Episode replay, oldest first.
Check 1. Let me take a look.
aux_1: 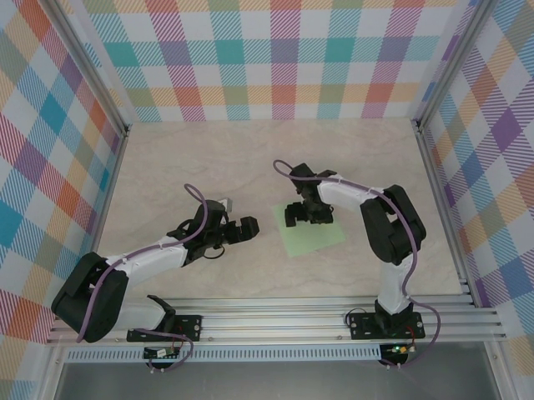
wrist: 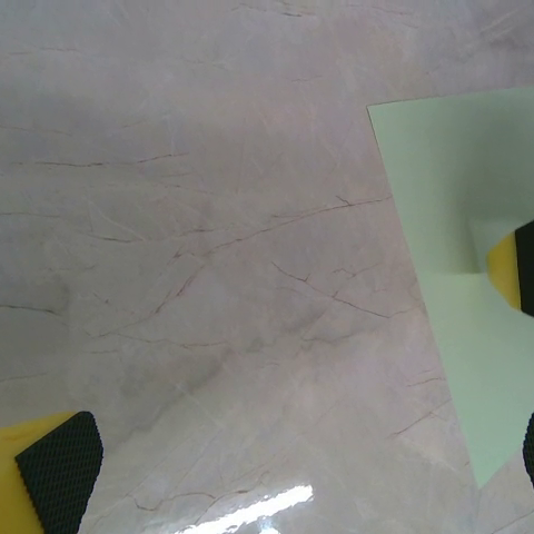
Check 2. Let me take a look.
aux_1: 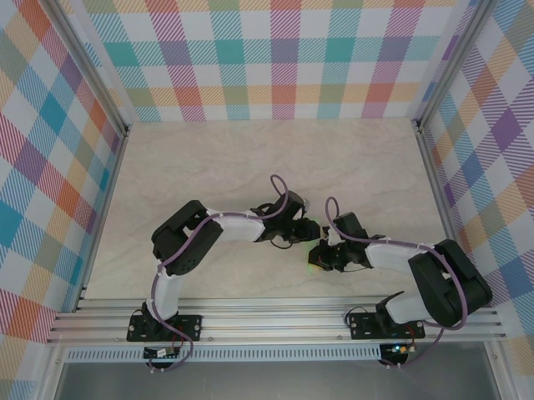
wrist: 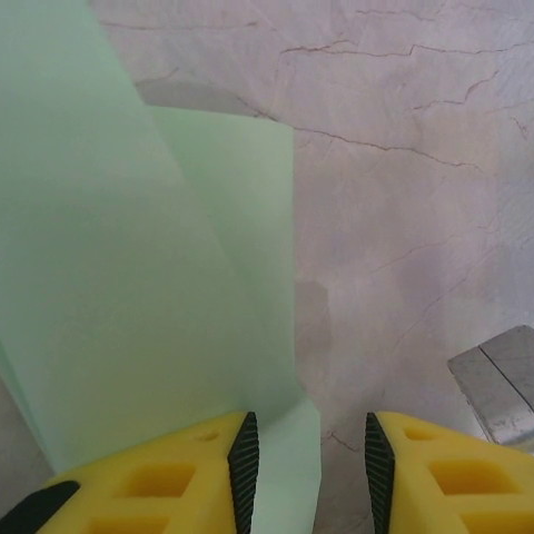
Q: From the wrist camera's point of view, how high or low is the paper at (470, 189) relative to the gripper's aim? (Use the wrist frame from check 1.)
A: 0.009 metres up
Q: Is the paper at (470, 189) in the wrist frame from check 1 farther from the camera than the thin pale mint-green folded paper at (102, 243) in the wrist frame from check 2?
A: yes
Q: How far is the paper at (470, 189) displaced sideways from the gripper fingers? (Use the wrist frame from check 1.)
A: 0.086 metres to the right
